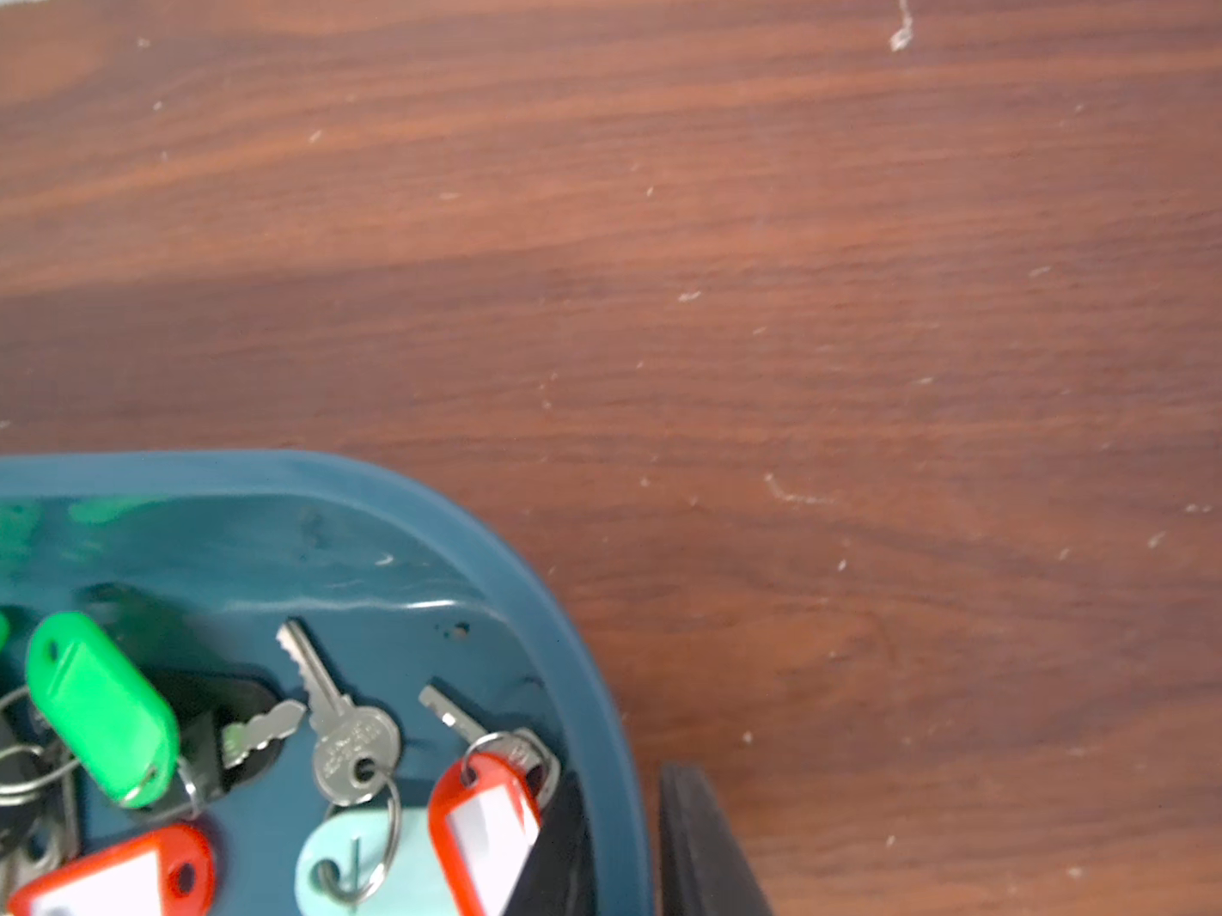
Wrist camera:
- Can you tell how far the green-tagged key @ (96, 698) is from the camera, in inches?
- 4.6 in
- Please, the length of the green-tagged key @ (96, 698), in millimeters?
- 42 mm
